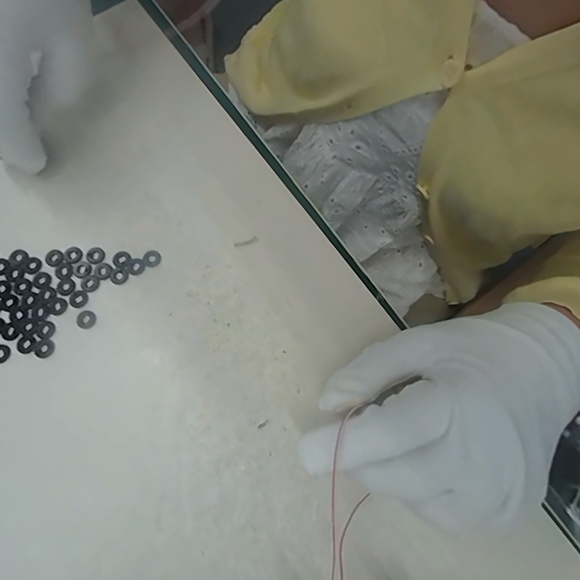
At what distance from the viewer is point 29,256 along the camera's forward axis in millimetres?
245

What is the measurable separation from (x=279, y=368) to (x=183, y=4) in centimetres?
121.5

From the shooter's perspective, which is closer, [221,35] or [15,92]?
[15,92]

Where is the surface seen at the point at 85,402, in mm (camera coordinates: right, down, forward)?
(-114, 63, 221)

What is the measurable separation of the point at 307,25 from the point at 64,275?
0.720ft

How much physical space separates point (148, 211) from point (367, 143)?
0.519 ft

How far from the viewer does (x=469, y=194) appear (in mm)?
252

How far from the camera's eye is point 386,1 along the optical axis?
204mm

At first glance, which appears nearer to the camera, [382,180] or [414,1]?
[414,1]

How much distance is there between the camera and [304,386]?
0.739ft

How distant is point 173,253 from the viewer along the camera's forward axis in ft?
0.81

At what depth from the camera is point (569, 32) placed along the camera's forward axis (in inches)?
6.73

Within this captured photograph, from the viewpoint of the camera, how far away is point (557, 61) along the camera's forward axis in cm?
17.8

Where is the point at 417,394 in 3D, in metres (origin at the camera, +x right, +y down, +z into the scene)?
(0.057, 0.047, 0.180)

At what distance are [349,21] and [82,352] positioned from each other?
0.24 meters

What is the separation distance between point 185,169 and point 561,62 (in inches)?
8.25

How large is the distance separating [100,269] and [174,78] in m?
0.15

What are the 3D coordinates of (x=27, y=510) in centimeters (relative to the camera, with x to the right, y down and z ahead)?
(-13.7, 11.5, 20.8)

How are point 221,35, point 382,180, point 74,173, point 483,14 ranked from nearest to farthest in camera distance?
point 483,14 → point 74,173 → point 382,180 → point 221,35

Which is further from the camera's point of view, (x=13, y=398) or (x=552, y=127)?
(x=13, y=398)

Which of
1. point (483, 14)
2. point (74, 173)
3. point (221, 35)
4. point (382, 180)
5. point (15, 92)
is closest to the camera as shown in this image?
point (483, 14)

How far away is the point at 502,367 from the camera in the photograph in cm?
18.4

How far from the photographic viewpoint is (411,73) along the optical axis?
8.69 inches
